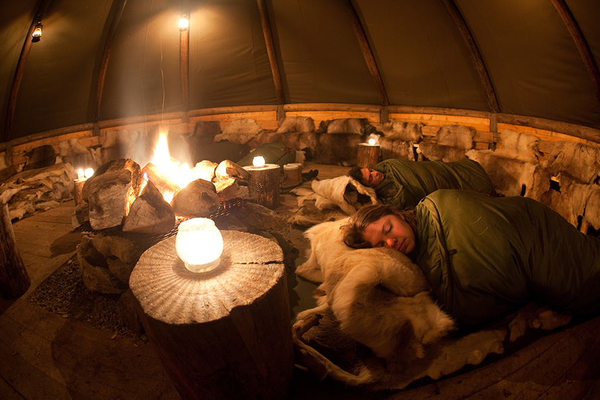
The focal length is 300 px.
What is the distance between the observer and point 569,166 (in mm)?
2882

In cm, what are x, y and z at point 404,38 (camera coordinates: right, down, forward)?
(169, -260, 486)

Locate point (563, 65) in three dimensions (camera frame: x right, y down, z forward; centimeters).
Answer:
(288, -147, 331)

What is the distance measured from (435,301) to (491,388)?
1.50 feet

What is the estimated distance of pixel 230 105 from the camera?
7.13 metres

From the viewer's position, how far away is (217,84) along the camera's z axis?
22.3 ft

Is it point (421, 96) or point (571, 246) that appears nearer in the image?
point (571, 246)

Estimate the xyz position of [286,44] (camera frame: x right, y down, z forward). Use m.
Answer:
(-0.28, -3.14, 6.08)

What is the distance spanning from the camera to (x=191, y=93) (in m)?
6.98

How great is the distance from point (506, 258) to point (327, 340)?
1.13 meters

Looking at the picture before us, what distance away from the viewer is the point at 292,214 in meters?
3.80

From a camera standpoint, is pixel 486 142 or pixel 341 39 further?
pixel 341 39

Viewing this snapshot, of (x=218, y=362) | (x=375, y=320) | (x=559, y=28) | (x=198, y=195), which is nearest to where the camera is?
(x=218, y=362)

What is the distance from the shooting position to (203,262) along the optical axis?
4.69 feet

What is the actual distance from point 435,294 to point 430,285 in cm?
6

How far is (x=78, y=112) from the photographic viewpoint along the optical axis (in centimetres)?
612

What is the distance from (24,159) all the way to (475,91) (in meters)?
7.66

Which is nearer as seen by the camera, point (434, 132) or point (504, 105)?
point (504, 105)

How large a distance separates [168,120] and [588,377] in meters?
7.73

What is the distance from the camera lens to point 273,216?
9.66 feet

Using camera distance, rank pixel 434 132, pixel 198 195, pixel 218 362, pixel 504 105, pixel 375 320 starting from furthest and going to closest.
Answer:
pixel 434 132, pixel 504 105, pixel 198 195, pixel 375 320, pixel 218 362

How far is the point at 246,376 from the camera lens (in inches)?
50.9

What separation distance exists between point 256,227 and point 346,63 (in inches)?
172
